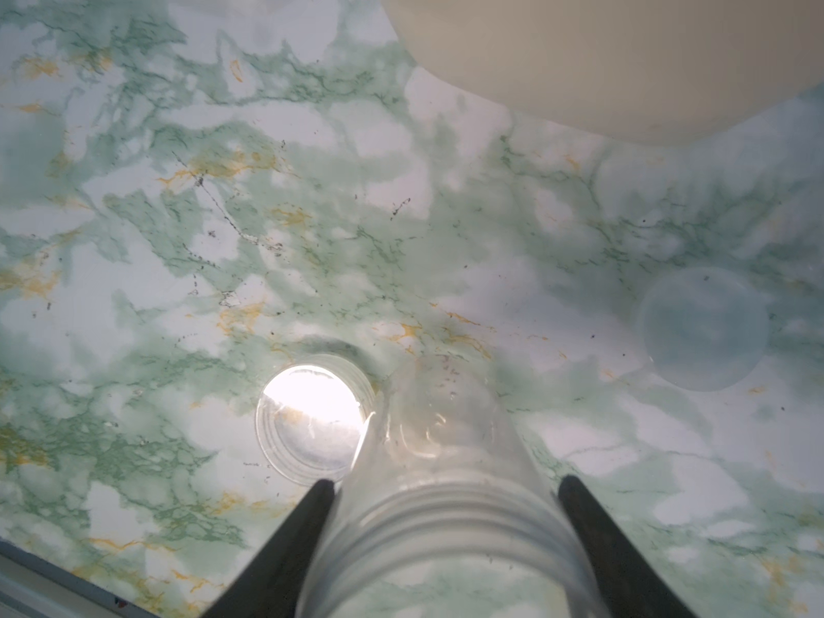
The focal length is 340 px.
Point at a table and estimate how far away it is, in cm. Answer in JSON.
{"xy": [81, 269], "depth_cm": 21.4}
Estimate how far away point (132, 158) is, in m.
0.206
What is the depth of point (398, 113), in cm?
18.8
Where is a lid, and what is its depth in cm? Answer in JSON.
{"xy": [704, 328], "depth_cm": 17.4}
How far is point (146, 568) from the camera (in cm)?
22.0
